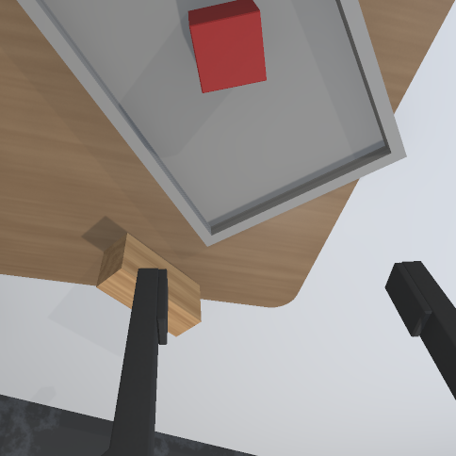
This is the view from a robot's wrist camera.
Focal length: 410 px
Question for the scene: gripper goes 30 centimetres ahead in its facing direction — is the tray near [230, 132] still beyond it? Return a boolean. Answer: False
Tell me the gap between the fingertips and the spot at pixel [104, 189]. Answer: Around 14.6 centimetres.
how much distance between gripper fingers and the cube near [228, 44] Answer: Around 9.7 centimetres.
What's the approach-axis offset to the block near [123, 280] from the fingertips? Answer: Around 8.6 centimetres.
Is the spot at pixel [420, 373] at a distance of less than 60 centimetres from the tips of the gripper fingers? Return a boolean. Answer: True
How far is the tray near [230, 132] laterally from where the fingertips are? Answer: Left 0.2 centimetres.
Are the gripper fingertips closer than 20 centimetres to the spot at pixel [295, 202]? Return a boolean. Answer: True
